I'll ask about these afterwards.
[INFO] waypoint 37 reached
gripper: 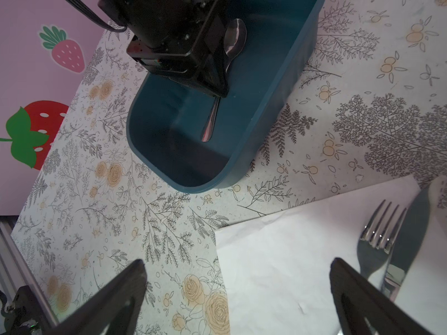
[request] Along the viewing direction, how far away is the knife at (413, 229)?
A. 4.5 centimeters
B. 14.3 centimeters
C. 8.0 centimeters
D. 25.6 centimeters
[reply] B. 14.3 centimeters
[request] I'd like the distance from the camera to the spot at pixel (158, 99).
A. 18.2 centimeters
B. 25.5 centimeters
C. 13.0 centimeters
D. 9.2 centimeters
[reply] B. 25.5 centimeters
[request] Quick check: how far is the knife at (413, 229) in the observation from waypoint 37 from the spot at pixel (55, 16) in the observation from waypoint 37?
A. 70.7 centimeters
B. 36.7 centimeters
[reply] A. 70.7 centimeters
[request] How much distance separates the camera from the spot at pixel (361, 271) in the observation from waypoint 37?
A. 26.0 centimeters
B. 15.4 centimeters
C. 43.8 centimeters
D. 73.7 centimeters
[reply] B. 15.4 centimeters
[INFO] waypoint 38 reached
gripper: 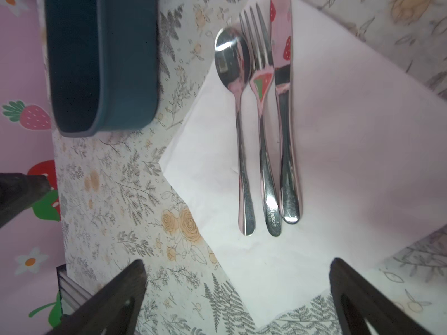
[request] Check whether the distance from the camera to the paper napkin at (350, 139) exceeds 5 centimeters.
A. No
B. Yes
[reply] B. Yes
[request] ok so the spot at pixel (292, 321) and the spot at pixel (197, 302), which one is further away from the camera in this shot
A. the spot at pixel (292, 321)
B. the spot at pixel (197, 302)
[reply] B. the spot at pixel (197, 302)
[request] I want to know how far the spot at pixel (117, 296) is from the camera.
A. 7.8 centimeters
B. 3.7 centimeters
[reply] A. 7.8 centimeters
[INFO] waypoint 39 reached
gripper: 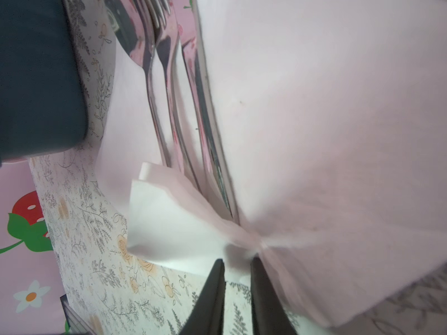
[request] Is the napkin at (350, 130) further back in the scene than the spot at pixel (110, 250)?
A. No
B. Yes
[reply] A. No
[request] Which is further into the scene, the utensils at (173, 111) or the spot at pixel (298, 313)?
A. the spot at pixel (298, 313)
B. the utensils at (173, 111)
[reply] B. the utensils at (173, 111)
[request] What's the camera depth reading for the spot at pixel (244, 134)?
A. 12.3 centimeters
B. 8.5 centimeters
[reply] B. 8.5 centimeters
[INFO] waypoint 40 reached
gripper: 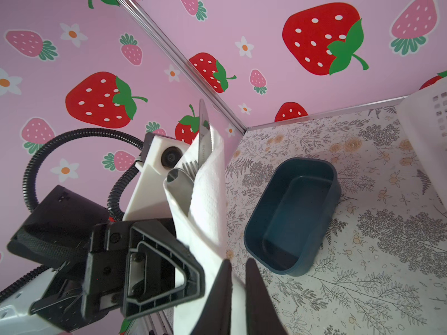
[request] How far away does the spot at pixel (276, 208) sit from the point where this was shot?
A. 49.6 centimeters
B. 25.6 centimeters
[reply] A. 49.6 centimeters
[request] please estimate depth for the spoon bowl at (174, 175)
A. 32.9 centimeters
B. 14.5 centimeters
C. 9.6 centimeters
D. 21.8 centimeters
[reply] B. 14.5 centimeters
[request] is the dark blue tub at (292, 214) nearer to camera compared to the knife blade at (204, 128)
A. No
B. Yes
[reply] A. No
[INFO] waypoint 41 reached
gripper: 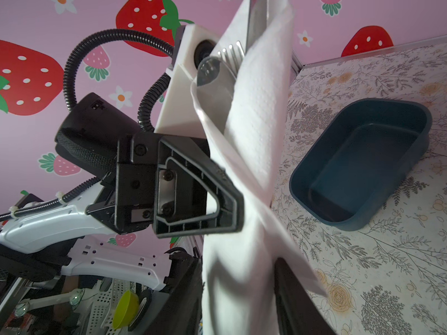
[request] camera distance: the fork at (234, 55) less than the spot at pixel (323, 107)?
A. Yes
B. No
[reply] A. Yes
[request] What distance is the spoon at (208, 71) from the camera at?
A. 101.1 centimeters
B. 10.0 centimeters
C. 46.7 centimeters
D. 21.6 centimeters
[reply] B. 10.0 centimeters
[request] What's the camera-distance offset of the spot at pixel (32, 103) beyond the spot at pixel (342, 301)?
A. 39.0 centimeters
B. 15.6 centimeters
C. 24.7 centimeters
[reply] C. 24.7 centimeters
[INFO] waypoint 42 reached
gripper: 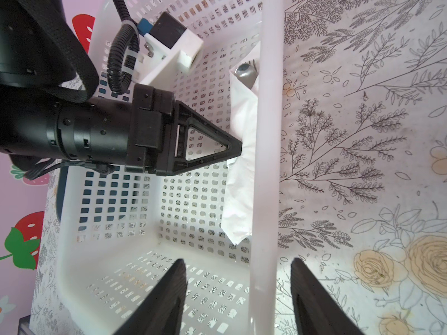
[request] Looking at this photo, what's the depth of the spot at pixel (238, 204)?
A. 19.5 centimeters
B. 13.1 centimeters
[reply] A. 19.5 centimeters
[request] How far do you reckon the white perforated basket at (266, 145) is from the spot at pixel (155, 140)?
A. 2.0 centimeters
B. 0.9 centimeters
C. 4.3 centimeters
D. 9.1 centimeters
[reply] D. 9.1 centimeters
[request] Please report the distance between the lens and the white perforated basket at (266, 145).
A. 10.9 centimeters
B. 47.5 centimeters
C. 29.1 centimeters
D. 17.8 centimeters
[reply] A. 10.9 centimeters
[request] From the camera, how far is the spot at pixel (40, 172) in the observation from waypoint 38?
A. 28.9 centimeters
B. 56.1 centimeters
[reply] B. 56.1 centimeters
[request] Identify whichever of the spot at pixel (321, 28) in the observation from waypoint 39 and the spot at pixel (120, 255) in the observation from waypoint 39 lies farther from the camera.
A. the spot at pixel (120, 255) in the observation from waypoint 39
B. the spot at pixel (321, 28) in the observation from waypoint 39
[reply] A. the spot at pixel (120, 255) in the observation from waypoint 39
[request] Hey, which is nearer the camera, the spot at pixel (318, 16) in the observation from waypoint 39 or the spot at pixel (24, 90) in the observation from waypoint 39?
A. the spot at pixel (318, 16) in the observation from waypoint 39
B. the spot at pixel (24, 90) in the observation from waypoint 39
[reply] A. the spot at pixel (318, 16) in the observation from waypoint 39
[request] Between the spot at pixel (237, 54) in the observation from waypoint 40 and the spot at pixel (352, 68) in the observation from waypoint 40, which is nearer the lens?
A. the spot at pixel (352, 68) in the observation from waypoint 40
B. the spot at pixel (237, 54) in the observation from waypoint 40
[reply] A. the spot at pixel (352, 68) in the observation from waypoint 40
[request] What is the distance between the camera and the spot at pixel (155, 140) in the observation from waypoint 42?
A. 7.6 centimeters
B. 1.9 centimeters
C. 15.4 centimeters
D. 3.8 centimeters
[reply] C. 15.4 centimeters
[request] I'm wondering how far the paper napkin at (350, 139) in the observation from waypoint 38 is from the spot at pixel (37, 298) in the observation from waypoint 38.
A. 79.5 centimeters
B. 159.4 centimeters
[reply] A. 79.5 centimeters
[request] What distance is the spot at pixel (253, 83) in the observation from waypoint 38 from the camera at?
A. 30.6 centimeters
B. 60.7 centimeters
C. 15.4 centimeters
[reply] C. 15.4 centimeters
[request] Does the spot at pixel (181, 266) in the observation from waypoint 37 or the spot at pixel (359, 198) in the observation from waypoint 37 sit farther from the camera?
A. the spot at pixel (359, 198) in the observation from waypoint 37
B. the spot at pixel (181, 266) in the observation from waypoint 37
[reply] B. the spot at pixel (181, 266) in the observation from waypoint 37
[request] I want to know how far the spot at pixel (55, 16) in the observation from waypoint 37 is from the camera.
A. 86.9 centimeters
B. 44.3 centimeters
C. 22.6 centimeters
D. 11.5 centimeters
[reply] B. 44.3 centimeters
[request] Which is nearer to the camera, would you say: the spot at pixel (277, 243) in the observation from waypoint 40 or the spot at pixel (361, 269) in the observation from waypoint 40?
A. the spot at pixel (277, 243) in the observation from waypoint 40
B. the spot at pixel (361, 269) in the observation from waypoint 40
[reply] B. the spot at pixel (361, 269) in the observation from waypoint 40
